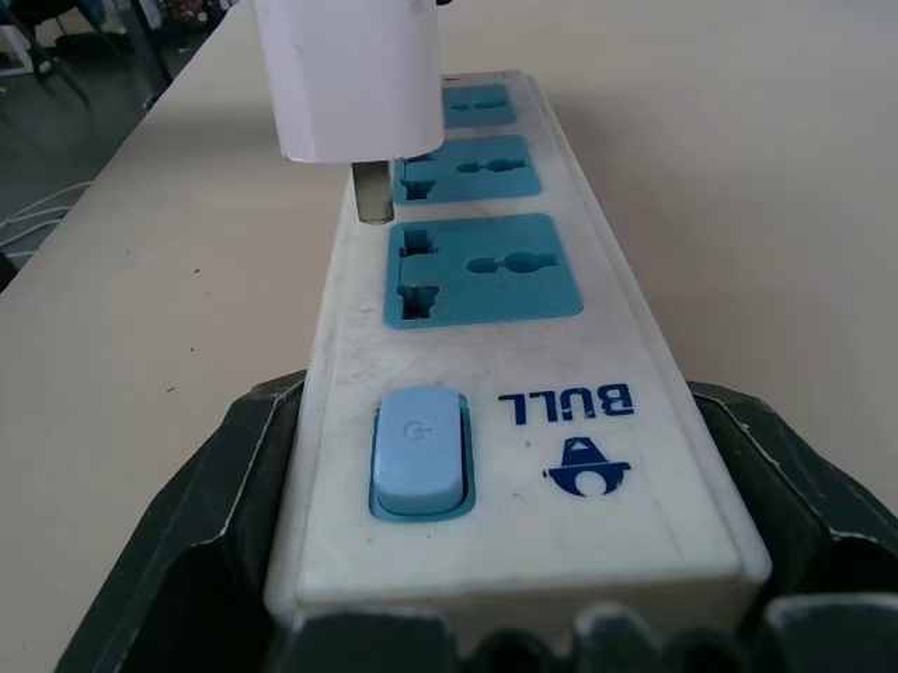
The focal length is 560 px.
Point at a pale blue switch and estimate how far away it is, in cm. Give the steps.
Location: (417, 452)
Opposite edges: (375, 450), (462, 450)
Size in the image = 462 − 375 = 87 px
Physical size ≈ 1.1 cm
Distance from the camera = focal length × physical size ÷ size in the image = 560 × 1.1 ÷ 87 = 7.1 cm
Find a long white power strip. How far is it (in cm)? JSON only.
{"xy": [491, 422], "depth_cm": 7.3}
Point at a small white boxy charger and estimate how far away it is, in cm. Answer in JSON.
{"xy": [352, 77], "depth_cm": 7.5}
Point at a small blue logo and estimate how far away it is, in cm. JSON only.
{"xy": [590, 464], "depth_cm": 6.7}
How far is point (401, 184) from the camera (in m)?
0.122
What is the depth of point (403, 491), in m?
0.064
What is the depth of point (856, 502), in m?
0.061
